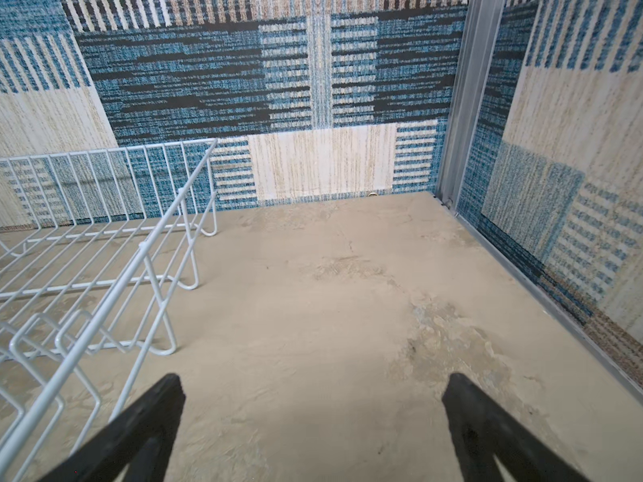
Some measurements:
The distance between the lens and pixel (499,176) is 400 millimeters.
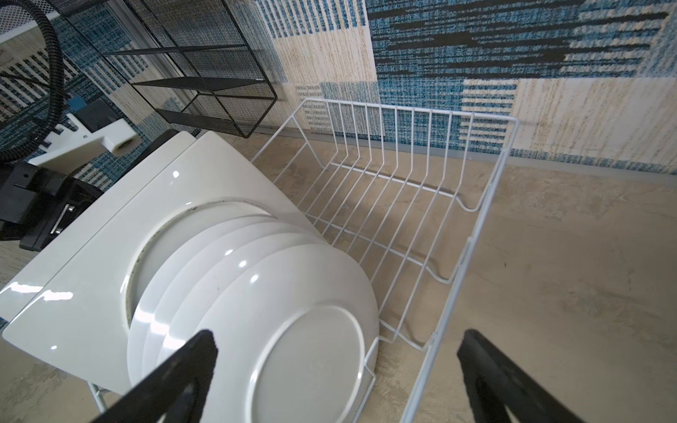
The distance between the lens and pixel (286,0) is 413 millimeters.
